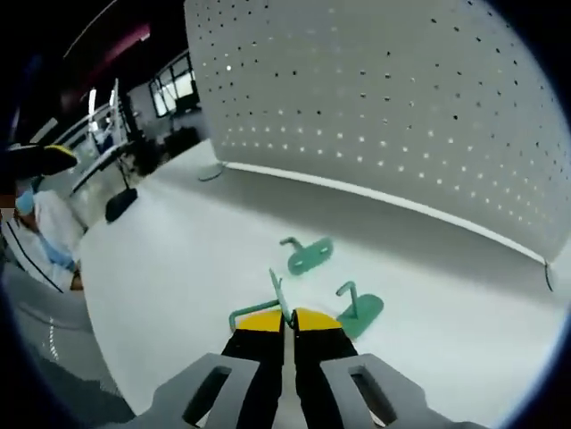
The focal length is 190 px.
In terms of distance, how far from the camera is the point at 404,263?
0.154 meters

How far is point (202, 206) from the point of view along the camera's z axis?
25.5cm

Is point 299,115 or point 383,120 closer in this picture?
point 383,120

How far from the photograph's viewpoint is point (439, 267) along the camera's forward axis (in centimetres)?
14.1

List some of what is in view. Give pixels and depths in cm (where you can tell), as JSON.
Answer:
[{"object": "white perforated mounting plate", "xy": [384, 99], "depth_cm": 14.4}, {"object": "white table", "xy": [179, 295], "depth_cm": 15.2}, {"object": "green hook", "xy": [279, 294]}]

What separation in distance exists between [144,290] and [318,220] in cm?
21.5

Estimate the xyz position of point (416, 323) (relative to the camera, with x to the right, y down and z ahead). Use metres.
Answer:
(0.102, 0.082, 0.110)

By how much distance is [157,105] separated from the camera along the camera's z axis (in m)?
2.938

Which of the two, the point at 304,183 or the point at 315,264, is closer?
the point at 315,264

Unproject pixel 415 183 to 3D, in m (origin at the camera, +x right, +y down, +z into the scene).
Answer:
(0.149, -0.044, 0.185)

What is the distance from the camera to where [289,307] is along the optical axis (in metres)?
0.140

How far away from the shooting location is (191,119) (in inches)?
78.69

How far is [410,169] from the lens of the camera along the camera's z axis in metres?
0.178

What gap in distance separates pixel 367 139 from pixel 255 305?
20.2 cm

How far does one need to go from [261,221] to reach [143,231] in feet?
0.650

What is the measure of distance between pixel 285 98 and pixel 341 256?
0.194 metres

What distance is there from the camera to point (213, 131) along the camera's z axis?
11.63 inches

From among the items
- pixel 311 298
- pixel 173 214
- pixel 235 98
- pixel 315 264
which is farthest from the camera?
pixel 173 214
